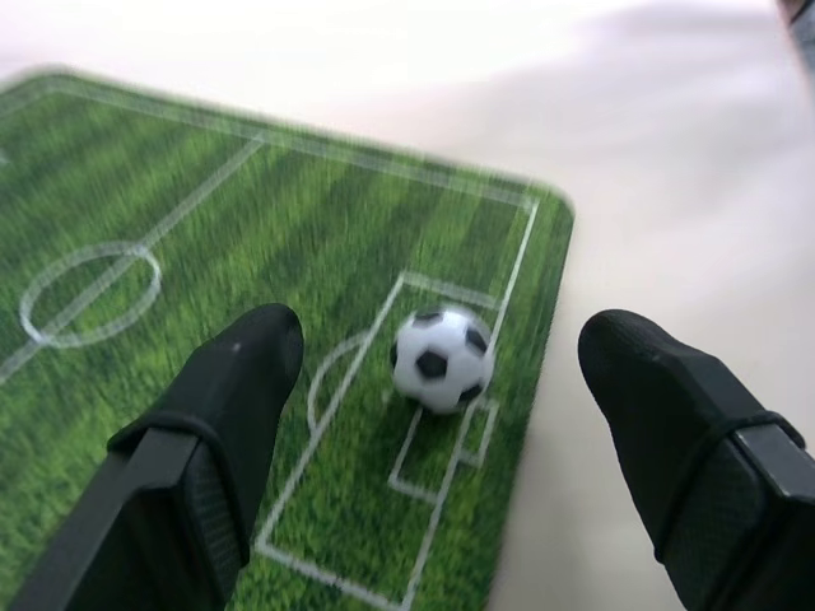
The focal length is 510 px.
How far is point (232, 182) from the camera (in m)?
0.190
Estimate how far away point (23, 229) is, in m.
0.169
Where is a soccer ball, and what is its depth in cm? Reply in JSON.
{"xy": [442, 362], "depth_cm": 11.5}
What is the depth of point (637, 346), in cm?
8.5
